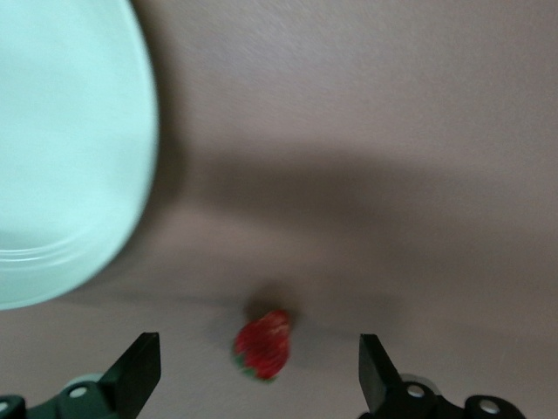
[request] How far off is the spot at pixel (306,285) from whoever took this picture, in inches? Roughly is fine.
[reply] 7 in
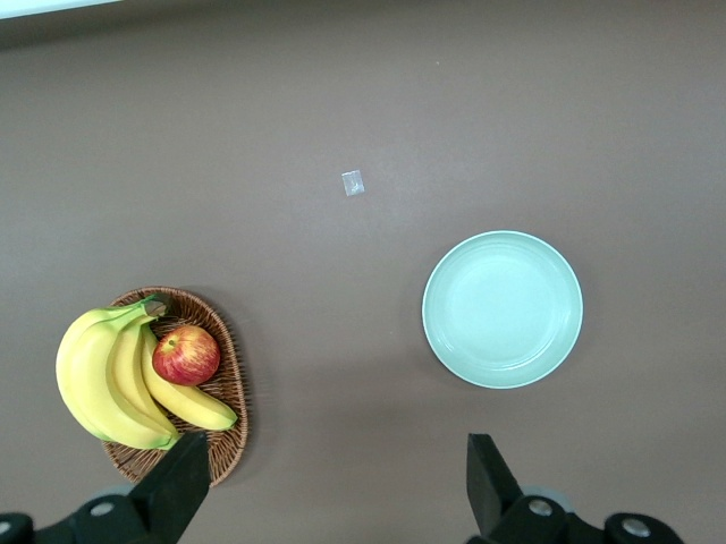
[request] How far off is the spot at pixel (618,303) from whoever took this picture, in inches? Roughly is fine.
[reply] 22 in
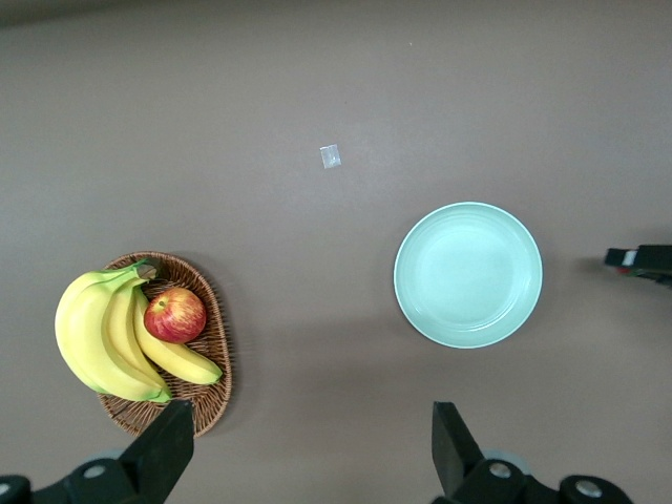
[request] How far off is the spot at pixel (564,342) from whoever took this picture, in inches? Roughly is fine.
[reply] 22 in
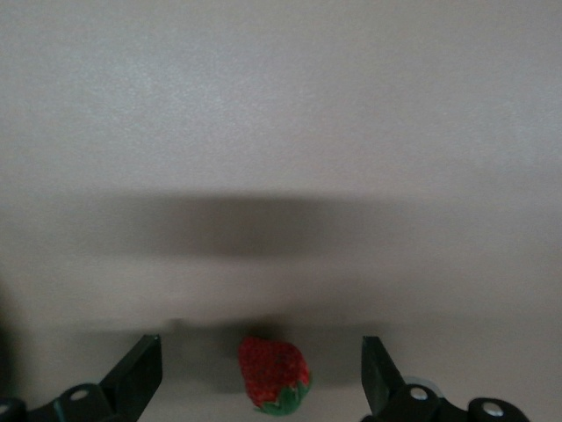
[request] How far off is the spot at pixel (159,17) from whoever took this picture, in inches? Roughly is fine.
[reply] 6 in
